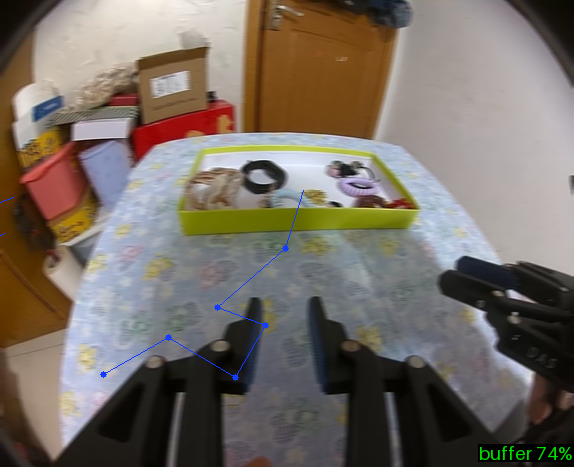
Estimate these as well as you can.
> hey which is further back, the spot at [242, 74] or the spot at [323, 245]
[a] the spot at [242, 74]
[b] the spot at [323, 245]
a
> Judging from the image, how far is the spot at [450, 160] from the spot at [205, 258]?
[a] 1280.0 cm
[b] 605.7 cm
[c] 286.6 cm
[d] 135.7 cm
d
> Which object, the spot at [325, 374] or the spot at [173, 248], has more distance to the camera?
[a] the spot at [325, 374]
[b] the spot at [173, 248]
b
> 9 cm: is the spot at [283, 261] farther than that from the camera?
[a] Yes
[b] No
a
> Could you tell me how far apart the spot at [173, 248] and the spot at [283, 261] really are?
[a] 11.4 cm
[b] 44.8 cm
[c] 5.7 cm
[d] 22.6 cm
a
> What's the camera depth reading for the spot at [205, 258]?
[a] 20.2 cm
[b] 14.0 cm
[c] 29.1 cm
a
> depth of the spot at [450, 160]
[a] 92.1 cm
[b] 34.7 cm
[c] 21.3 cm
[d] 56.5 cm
a
